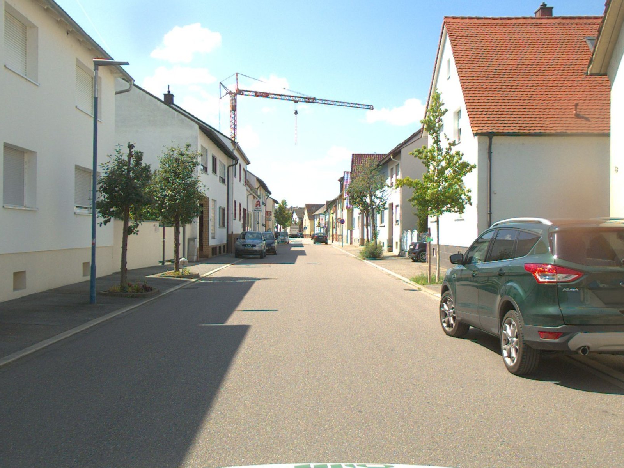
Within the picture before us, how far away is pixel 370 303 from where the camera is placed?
14.2m

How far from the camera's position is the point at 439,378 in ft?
22.0

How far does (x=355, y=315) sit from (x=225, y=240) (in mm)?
31504

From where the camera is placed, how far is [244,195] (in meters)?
54.4

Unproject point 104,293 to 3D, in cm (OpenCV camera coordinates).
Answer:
(-491, 133, 1489)

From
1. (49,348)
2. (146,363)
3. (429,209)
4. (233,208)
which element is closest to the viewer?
(146,363)

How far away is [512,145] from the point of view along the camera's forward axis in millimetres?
21685

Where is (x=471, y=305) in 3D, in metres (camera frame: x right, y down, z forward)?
(2.21, 0.94, 8.73)

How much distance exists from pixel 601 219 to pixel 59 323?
8366 mm

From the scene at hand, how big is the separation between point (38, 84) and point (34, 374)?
947 centimetres

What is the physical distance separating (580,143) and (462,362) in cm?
1638

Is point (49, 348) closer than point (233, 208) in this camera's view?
Yes

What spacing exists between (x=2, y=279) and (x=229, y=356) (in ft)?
24.1

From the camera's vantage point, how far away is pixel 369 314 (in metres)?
12.3

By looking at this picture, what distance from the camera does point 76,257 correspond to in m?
17.4

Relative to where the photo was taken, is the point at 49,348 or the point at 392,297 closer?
the point at 49,348

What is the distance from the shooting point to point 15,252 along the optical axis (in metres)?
13.5

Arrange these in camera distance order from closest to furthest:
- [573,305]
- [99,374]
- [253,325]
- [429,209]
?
[573,305] < [99,374] < [253,325] < [429,209]

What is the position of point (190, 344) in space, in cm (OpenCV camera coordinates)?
(-169, 146, 873)

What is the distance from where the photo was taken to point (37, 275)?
14666mm

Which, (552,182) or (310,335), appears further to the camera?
(552,182)

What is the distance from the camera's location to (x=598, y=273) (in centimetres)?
597

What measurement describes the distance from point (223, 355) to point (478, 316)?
340 cm
